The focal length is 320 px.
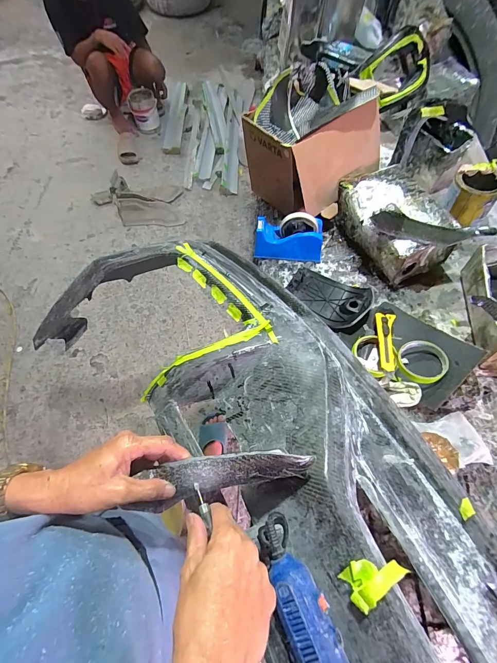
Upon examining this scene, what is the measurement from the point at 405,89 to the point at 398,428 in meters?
0.984

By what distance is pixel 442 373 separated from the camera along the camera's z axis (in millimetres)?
592

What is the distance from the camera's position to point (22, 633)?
0.726 feet

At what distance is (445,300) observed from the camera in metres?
0.736

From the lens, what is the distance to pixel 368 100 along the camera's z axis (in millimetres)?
681

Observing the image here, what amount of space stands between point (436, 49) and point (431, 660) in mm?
1512

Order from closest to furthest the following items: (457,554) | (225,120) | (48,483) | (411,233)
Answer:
(48,483)
(457,554)
(411,233)
(225,120)

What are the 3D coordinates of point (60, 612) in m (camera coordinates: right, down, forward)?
(-0.142, 0.213, 0.246)

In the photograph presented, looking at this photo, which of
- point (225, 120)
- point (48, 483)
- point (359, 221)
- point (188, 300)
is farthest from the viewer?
point (225, 120)

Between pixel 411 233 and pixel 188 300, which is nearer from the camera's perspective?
pixel 411 233

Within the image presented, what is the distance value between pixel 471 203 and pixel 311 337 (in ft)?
1.805

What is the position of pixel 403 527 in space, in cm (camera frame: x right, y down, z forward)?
(18.9, 23.8, 39.5)

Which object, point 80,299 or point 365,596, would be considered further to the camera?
point 80,299

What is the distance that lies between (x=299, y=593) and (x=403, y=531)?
0.469 feet

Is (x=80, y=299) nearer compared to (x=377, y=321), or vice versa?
(x=377, y=321)

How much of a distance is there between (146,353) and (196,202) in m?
1.003

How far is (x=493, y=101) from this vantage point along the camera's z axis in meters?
1.529

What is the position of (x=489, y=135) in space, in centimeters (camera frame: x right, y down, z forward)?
(117.6, -95.8, 158.5)

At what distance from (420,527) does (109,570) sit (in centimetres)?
36.0

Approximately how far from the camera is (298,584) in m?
0.357

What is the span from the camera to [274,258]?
791 millimetres

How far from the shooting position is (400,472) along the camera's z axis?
441 millimetres

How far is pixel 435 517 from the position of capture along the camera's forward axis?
416 mm
